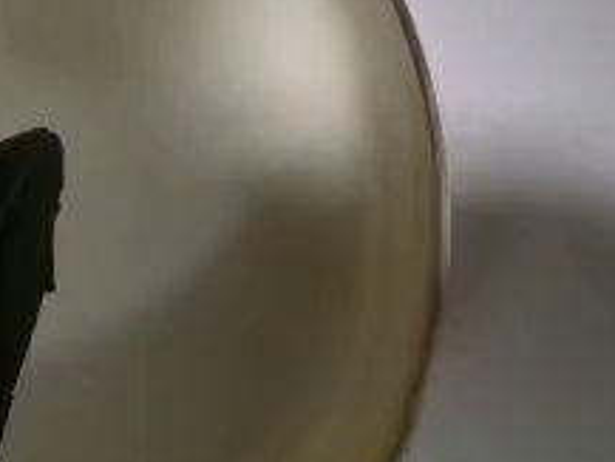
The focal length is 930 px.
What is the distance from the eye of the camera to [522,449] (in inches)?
5.69

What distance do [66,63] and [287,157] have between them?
0.042 meters

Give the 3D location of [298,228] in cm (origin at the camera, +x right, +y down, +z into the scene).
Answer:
(-0.1, -0.1, 15.0)

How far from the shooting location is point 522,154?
14.8cm

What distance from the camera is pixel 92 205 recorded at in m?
0.157

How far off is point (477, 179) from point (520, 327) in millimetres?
24

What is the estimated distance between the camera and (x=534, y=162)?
0.148 meters

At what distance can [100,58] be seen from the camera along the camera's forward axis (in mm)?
158

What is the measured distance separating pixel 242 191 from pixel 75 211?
2.9cm

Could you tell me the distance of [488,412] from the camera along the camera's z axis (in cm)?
14.6

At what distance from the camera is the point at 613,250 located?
14.4cm

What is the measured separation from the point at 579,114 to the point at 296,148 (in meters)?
0.046

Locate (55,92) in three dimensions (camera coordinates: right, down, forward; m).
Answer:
(-0.043, -0.024, 0.159)

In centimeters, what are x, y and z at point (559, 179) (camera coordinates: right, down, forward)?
(4.1, -0.8, 14.7)

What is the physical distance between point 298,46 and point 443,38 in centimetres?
2.4

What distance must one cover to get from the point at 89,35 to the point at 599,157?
0.087 m

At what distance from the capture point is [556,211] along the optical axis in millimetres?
147

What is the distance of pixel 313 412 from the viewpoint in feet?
0.469
